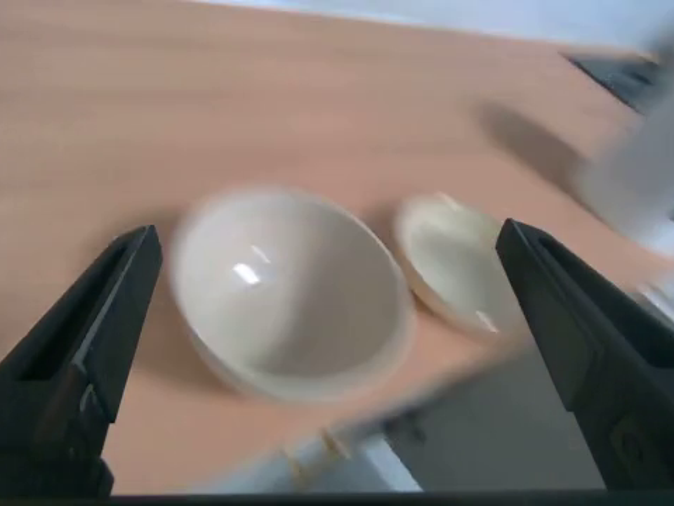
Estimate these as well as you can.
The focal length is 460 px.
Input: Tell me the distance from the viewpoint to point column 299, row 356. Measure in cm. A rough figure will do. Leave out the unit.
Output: 31
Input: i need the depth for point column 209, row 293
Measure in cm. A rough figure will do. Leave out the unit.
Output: 30
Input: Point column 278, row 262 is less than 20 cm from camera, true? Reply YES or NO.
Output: NO.
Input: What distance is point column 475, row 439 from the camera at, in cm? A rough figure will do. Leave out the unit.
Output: 89
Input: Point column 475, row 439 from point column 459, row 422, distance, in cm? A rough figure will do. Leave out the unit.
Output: 4
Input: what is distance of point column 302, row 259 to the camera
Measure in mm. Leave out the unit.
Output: 345
